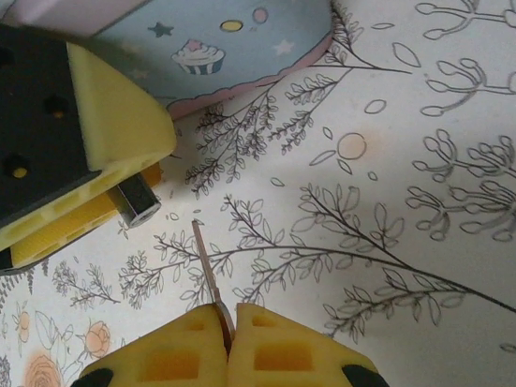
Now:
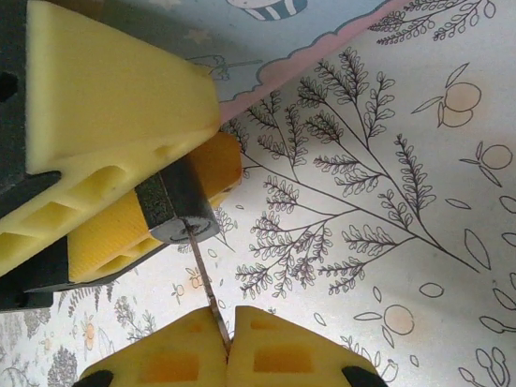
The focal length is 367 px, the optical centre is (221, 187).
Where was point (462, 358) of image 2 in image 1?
[413, 152]
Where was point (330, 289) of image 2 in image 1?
[282, 149]
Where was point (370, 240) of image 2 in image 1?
[312, 88]
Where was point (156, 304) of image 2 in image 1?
[101, 251]
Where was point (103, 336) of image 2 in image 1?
[41, 318]
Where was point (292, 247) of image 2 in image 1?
[239, 128]
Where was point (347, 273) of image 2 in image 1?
[296, 127]
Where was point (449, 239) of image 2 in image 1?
[381, 57]
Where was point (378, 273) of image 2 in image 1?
[325, 113]
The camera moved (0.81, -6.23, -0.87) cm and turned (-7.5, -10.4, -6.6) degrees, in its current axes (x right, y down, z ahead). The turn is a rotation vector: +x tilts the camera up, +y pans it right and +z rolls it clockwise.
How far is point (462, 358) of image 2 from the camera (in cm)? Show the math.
Match in image 1: (413, 152)
Lens distortion: small
Without the rotation = (413, 152) rotated by (7.5, 10.4, 6.6) degrees = (519, 125)
Parallax in y = 125 - 358 = -233 px
Pixels from centre = 125 - 187 = -62 px
Depth = (focal length * move down - pixels from centre * move ahead) / parallax = (367 * (-6.23) - (-62) * (-0.87)) / (-233) = (-2286.41 - 53.94) / (-233) = -2340.35 / (-233) = 10.0 cm
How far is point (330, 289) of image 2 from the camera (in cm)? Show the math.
Match in image 1: (282, 149)
Lens distortion: small
Without the rotation = (282, 149) rotated by (7.5, 10.4, 6.6) degrees = (363, 108)
Parallax in y = 108 - 289 = -181 px
Pixels from centre = 108 - 187 = -79 px
Depth = (focal length * move down - pixels from centre * move ahead) / parallax = (367 * (-6.23) - (-79) * (-0.87)) / (-181) = (-2286.41 - 68.73) / (-181) = -2355.14 / (-181) = 13.0 cm
